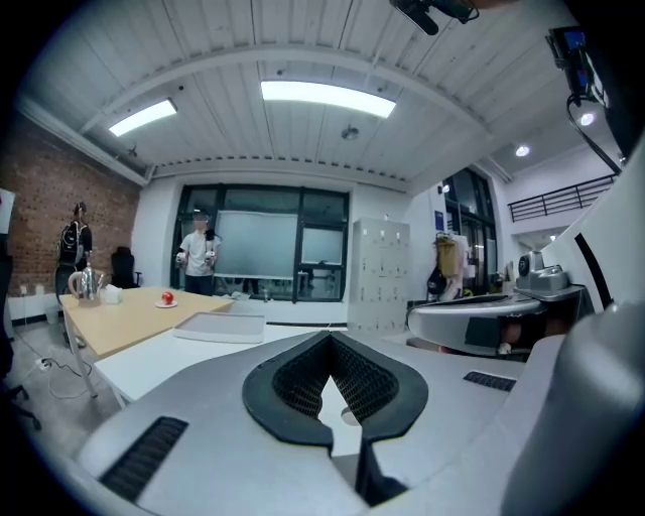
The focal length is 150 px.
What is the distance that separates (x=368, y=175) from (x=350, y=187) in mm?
423

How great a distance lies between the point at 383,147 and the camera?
1.98 metres

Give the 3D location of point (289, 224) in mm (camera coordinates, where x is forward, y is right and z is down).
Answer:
(2813, -720, -596)

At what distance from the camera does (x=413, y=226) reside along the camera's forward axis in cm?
289.4

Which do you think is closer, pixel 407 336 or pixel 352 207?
pixel 407 336

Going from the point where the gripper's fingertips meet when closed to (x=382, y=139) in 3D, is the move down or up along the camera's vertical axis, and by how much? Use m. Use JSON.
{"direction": "up", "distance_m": 1.717}

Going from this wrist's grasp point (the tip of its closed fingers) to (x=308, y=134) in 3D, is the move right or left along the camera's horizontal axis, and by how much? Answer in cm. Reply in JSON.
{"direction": "left", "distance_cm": 27.6}

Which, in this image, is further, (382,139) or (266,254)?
(266,254)

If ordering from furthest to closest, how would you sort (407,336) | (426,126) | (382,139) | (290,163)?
1. (290,163)
2. (407,336)
3. (382,139)
4. (426,126)

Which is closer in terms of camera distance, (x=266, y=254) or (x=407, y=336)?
(x=407, y=336)

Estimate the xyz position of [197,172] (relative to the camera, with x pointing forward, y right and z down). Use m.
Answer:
(2.153, -2.475, -1.570)

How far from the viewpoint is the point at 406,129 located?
5.057ft

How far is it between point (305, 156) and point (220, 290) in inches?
114.90

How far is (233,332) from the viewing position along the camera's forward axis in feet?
1.80

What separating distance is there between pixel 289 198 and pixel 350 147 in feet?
4.80

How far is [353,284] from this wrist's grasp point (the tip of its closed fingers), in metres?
2.36

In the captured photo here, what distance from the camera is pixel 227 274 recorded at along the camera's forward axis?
8.371ft

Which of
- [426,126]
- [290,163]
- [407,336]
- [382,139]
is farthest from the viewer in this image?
[290,163]

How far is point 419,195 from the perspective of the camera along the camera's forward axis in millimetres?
2979

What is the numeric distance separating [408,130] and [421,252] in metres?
2.26

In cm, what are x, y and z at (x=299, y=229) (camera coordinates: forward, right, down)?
(280.8, -52.3, -49.4)

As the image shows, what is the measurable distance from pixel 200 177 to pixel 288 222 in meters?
2.02

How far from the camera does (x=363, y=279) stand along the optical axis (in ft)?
7.18

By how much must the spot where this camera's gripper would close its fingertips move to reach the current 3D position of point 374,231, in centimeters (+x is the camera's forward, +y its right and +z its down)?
(214.6, 70.2, -42.4)

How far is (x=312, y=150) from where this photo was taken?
85.55 inches

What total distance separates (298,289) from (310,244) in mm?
884

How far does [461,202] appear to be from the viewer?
3539 millimetres
